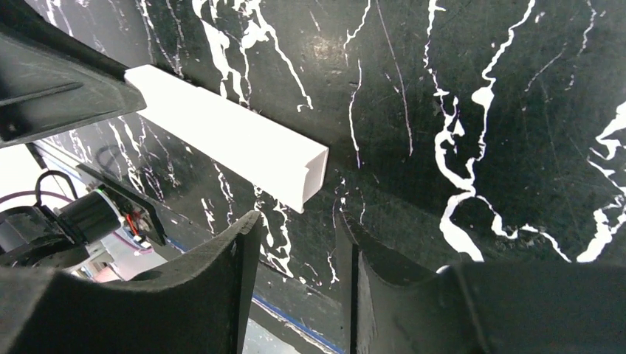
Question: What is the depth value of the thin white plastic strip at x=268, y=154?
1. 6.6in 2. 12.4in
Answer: 1. 6.6in

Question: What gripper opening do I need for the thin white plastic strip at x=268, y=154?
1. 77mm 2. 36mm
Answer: 2. 36mm

